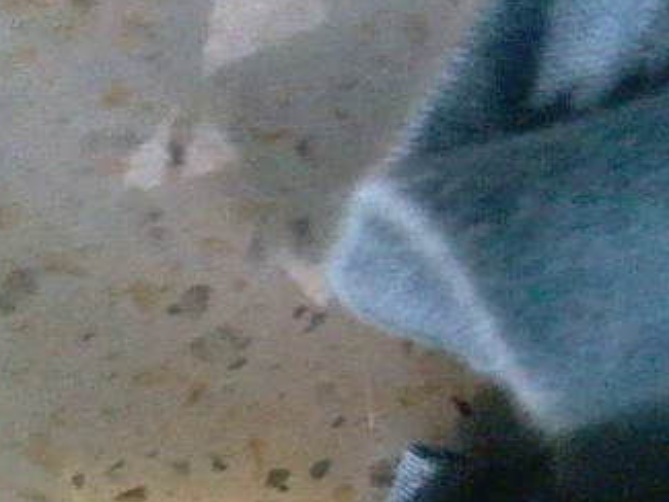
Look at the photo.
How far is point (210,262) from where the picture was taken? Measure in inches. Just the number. 2.9
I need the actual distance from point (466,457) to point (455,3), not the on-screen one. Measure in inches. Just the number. 1.8
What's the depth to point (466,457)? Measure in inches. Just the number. 3.3
